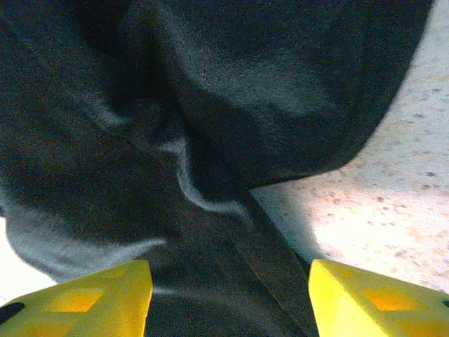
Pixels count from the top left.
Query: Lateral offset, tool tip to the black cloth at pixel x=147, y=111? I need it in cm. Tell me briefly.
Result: 3.3cm left, more or less.
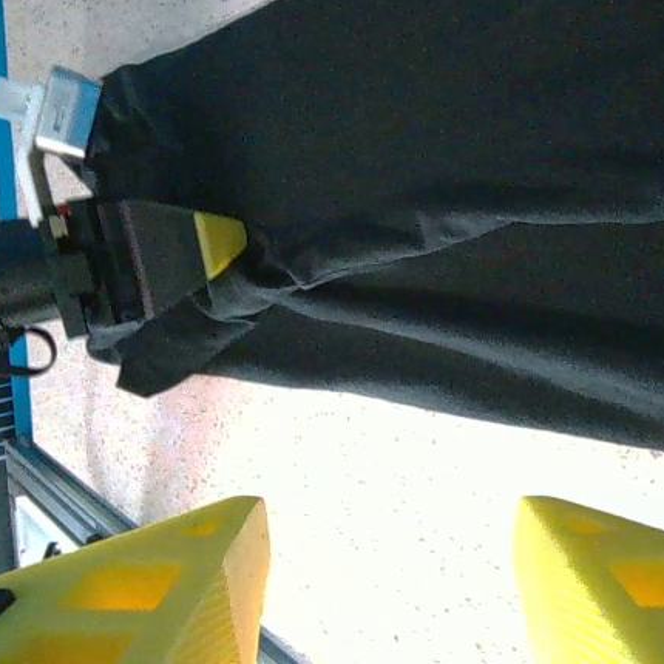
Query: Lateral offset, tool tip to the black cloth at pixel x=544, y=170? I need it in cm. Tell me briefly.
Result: 6.4cm right, more or less.
